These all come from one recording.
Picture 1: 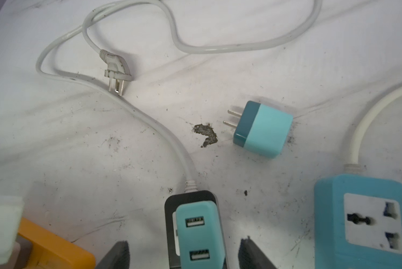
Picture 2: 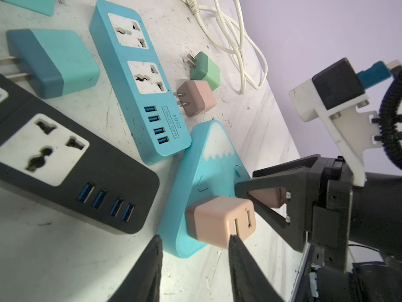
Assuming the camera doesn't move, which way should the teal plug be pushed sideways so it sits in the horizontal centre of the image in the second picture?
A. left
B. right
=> B
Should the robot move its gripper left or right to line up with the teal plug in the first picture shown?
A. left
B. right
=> B
